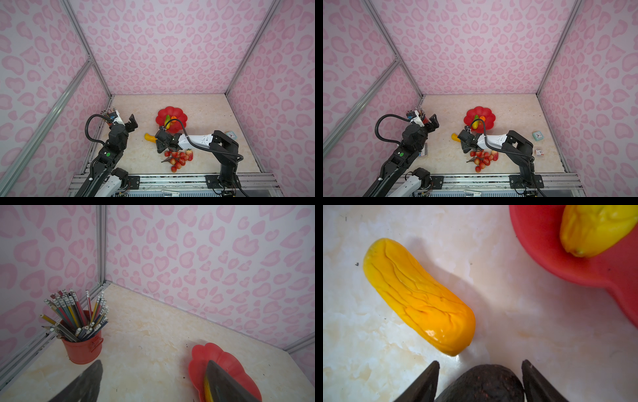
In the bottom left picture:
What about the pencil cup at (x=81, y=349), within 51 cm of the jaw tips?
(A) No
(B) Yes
B
